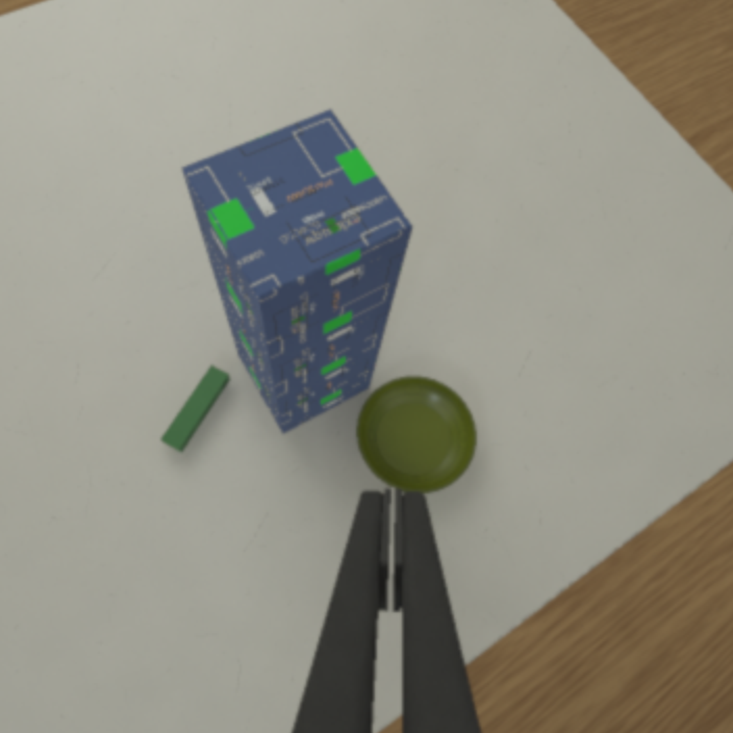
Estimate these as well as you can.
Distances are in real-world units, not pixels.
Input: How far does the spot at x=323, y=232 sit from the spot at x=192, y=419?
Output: 21.1cm
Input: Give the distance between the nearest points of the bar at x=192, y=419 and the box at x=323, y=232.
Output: 1.3cm
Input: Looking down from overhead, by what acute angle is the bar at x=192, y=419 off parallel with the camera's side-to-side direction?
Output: 62 degrees
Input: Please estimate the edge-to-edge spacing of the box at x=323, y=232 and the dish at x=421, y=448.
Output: 0.7cm
